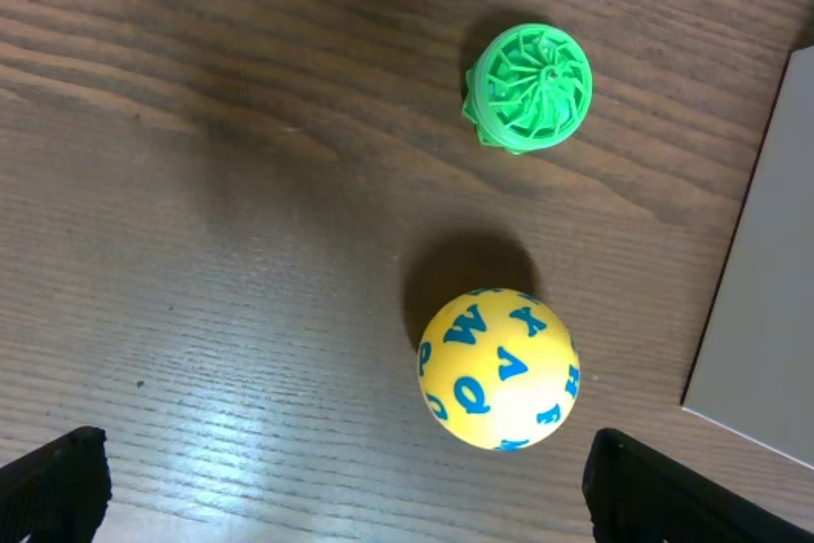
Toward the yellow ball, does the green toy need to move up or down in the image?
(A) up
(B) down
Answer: B
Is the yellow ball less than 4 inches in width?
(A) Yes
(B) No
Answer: A
